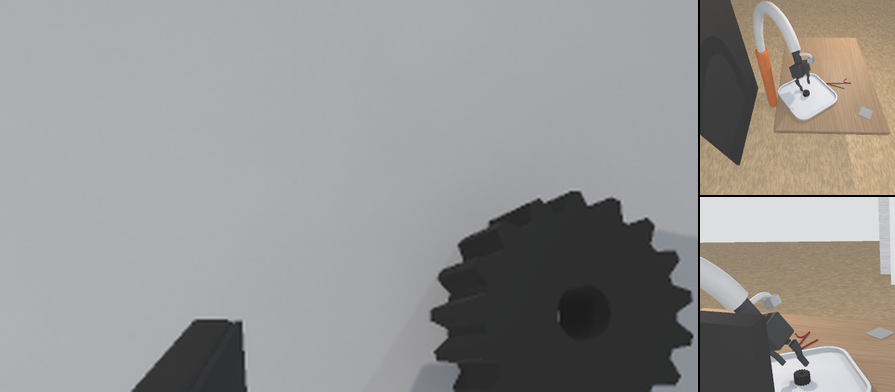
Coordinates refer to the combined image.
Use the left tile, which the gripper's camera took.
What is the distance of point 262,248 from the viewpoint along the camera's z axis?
6.82 inches

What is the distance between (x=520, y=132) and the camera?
184 millimetres

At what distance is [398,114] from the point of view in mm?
181

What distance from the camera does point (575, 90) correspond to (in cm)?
18.7

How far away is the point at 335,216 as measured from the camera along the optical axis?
0.578 feet

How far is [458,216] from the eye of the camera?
0.590 ft

